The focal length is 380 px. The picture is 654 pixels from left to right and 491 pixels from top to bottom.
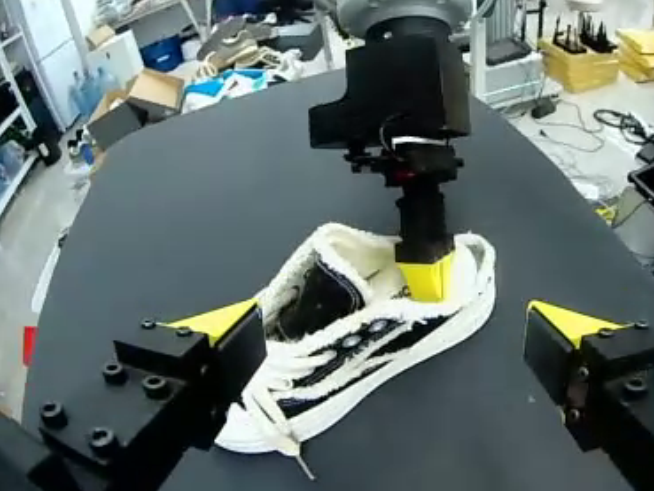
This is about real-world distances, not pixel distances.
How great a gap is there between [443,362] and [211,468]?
0.665ft

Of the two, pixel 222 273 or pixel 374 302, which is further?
pixel 222 273

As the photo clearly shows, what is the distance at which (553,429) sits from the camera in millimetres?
207

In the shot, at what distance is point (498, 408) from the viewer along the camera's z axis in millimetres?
231

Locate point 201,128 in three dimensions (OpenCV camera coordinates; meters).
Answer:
(-0.230, -0.196, 0.620)

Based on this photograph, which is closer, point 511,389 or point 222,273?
point 511,389

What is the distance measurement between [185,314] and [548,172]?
421mm

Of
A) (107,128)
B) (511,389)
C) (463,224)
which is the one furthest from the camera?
(107,128)

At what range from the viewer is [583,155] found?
141.7 centimetres

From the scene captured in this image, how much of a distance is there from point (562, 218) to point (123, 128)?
141.3 cm

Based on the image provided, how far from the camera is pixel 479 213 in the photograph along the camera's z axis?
0.354 meters

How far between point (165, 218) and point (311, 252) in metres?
0.315

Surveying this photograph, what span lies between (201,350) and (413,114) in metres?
0.176

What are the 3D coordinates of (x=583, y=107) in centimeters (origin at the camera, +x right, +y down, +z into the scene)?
(143.0, -73.8, 163.4)

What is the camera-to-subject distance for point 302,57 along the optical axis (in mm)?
1373

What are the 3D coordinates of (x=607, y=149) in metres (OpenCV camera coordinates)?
(1.336, -0.415, 1.392)

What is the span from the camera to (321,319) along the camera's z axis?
21.3cm

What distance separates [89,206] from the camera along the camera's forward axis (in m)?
0.543

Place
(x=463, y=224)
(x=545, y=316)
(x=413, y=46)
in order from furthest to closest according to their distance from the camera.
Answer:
(x=463, y=224)
(x=413, y=46)
(x=545, y=316)

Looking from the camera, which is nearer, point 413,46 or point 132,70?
point 413,46

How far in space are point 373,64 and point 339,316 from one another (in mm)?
153

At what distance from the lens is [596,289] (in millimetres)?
263

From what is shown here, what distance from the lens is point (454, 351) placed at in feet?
0.890
